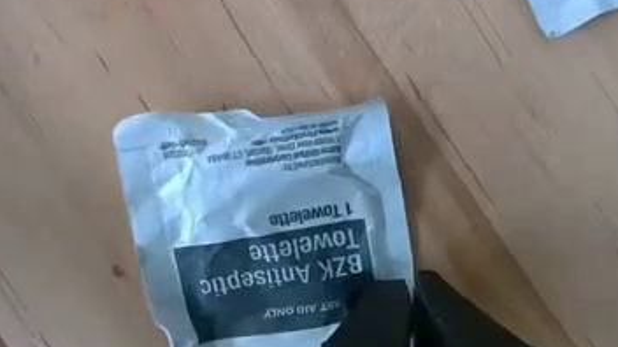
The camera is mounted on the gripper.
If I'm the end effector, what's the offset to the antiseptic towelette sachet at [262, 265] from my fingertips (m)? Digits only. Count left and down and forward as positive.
0.027, -0.015, -0.012
